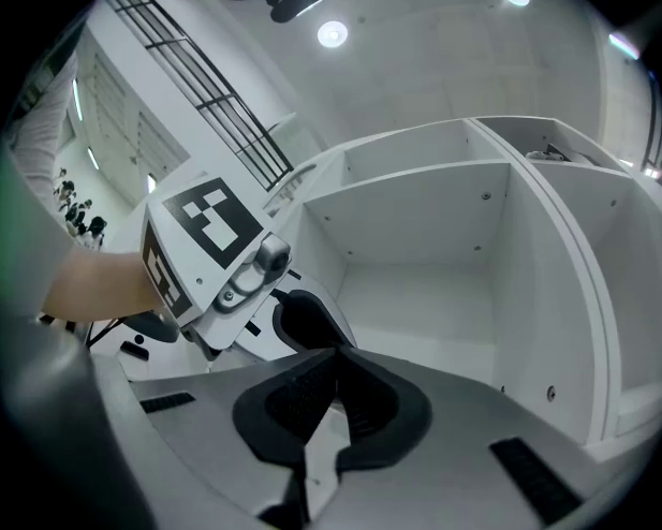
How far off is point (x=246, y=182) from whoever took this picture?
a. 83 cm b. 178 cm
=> b.
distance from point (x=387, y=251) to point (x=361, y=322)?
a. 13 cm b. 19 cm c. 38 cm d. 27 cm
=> b.
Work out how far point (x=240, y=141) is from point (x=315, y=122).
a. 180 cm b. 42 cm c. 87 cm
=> a.
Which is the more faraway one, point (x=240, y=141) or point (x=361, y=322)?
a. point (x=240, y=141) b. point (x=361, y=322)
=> a.
